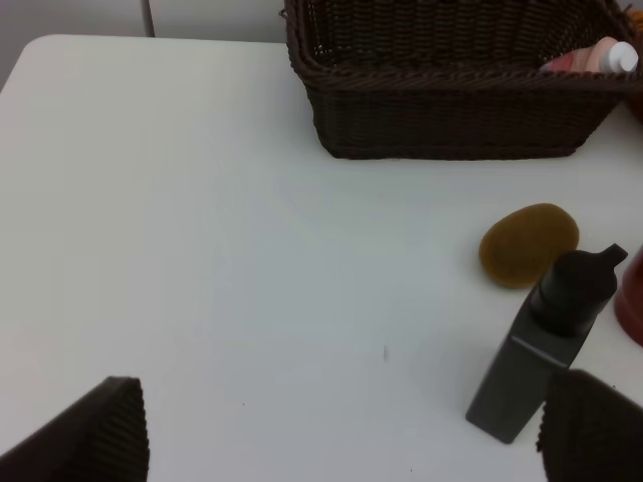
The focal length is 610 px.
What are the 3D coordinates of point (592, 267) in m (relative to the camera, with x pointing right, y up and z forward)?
(0.136, -0.012, 0.316)

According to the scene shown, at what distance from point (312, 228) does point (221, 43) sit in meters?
0.316

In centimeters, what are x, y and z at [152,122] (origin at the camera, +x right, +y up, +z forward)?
(-18.2, 12.8, 63.7)

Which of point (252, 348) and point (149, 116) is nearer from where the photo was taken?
point (252, 348)

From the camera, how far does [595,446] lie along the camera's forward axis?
89 mm

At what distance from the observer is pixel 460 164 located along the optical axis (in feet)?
2.023

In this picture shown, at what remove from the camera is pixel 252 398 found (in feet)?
1.435

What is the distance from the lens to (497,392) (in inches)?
14.75

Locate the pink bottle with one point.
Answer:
[593,55]

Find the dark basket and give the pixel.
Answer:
(452,100)

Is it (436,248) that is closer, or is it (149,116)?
(436,248)

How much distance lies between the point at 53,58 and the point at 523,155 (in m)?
0.530

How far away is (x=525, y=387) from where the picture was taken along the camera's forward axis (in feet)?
0.362

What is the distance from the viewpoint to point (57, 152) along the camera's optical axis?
60.0cm

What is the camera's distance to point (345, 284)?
1.671 feet

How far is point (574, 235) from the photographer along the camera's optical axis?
1.605 ft

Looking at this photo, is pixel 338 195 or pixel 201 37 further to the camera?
pixel 201 37

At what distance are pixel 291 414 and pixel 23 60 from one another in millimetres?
525

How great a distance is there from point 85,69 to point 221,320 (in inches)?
15.03

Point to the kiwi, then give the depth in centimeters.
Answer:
(527,244), 48.2 centimeters
